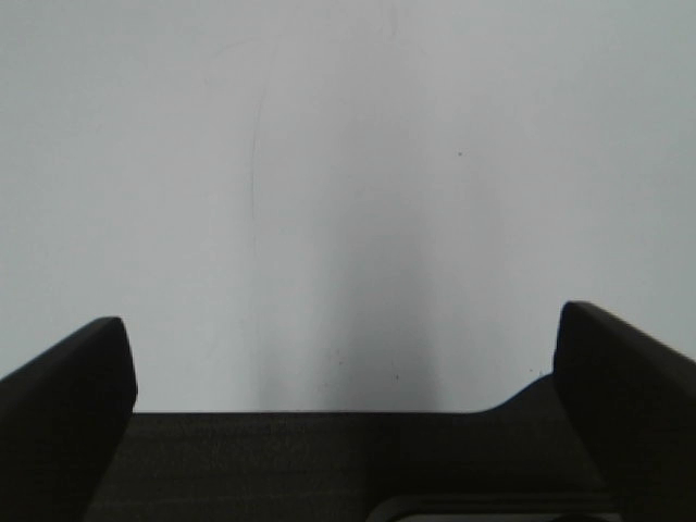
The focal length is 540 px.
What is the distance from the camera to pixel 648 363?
0.09m

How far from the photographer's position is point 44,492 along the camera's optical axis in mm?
88

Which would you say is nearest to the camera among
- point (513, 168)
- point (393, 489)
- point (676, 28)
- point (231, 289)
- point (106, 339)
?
point (106, 339)

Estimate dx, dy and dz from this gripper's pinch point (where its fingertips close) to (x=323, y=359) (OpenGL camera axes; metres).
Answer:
(-0.013, -0.039, -0.191)

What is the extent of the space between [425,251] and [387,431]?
10.7 centimetres

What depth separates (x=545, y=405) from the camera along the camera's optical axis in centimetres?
31.1

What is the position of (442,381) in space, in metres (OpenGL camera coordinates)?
(0.056, -0.083, -0.312)

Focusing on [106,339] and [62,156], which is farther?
[62,156]

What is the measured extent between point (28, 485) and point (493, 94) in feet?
1.10

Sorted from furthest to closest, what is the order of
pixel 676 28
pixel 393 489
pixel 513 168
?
pixel 676 28 → pixel 513 168 → pixel 393 489

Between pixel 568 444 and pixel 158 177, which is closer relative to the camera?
pixel 568 444

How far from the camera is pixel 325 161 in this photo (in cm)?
34.1

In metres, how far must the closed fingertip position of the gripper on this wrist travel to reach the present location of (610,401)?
0.05

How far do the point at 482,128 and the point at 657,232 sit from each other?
0.415 ft

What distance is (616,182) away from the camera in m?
0.35

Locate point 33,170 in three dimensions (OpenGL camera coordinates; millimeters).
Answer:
(-191, 41, -331)

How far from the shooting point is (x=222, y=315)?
31.5 centimetres

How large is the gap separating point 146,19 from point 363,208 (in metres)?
0.19

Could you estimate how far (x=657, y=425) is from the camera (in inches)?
3.47

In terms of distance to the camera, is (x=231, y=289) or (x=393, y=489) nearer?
(x=393, y=489)

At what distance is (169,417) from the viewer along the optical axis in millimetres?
298

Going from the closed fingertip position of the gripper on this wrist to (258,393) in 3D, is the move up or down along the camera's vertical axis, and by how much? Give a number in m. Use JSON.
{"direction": "down", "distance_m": 0.057}

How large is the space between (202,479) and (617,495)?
0.796 feet

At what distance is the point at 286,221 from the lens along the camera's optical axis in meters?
0.33

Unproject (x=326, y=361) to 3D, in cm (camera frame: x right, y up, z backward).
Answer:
(-1.1, -7.2, -31.2)

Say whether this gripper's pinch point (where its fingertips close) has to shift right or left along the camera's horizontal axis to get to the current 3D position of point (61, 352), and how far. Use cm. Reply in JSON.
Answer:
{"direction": "left", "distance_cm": 5.2}

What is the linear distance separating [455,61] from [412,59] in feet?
0.09
